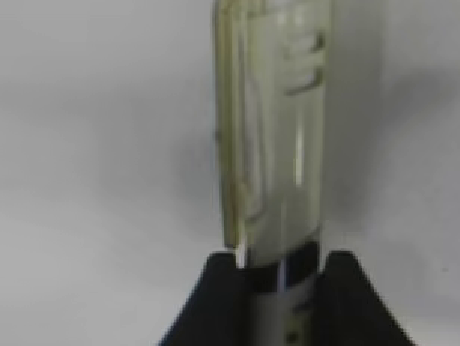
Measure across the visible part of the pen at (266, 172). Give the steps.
True span ≈ 1.4 cm
Opposite edges: (220, 170), (321, 175)
Apparent span = sqrt((321 - 220)^2 + (175 - 170)^2) = 101 px
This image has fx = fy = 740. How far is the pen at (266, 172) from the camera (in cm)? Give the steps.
Distance from the camera = focal length * true span / apparent span = 740 * 1.4 / 101 = 10.3 cm
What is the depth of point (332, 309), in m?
0.097
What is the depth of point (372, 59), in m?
0.115
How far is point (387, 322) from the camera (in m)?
0.093
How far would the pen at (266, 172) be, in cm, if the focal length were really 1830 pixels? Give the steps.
Distance from the camera = focal length * true span / apparent span = 1830 * 1.4 / 101 = 25.4 cm
